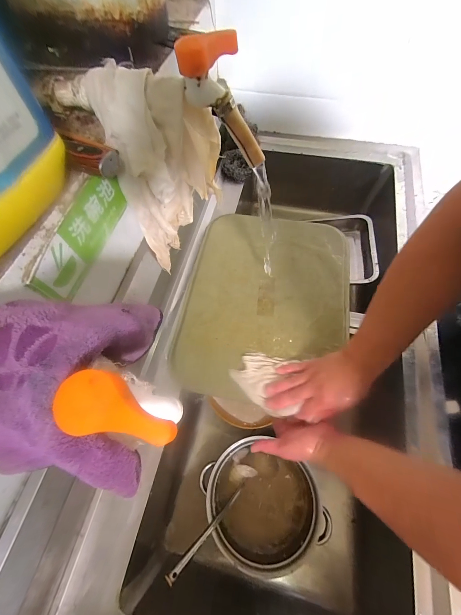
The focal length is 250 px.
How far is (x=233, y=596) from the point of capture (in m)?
0.465

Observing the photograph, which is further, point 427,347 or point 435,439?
point 427,347

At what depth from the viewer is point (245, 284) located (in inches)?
21.96

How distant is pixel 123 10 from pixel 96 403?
1.494ft

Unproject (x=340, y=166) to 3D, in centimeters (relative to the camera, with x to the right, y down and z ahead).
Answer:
(35.2, -45.0, 81.2)

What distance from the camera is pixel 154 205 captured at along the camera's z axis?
37.9 cm

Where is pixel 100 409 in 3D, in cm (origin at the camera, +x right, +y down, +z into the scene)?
(-6.6, 5.2, 12.9)

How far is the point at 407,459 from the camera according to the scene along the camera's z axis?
1.079ft

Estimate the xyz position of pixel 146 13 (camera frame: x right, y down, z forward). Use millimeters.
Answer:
(-110, -385, 332)

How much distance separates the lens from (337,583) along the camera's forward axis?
51.1cm

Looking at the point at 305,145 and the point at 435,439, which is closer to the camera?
the point at 435,439

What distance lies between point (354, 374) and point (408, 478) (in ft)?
0.458

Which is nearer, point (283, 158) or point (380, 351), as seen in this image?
point (380, 351)

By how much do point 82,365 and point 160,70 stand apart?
510 millimetres

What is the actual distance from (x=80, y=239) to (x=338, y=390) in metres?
0.430

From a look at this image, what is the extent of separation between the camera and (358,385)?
39.7 centimetres

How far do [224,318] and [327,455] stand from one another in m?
0.292

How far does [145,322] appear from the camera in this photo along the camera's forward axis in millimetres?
245

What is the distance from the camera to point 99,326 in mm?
177

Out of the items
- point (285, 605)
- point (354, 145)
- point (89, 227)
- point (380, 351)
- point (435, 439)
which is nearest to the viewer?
point (89, 227)

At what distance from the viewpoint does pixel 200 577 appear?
1.593 ft

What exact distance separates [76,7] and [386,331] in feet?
1.865

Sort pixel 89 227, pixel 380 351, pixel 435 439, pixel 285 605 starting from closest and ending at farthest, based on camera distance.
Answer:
1. pixel 89 227
2. pixel 380 351
3. pixel 435 439
4. pixel 285 605
